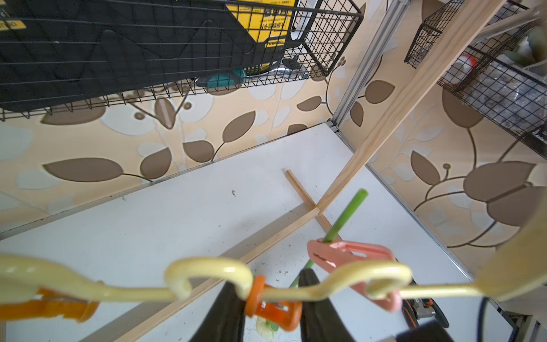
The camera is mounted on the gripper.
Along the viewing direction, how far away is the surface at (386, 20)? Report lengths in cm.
52cm.
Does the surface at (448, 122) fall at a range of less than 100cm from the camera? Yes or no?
Yes.
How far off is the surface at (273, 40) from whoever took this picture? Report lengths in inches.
8in.
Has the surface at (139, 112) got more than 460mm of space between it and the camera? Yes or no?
No.
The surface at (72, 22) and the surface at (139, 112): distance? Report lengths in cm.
27cm.
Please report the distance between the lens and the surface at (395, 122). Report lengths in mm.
262mm.
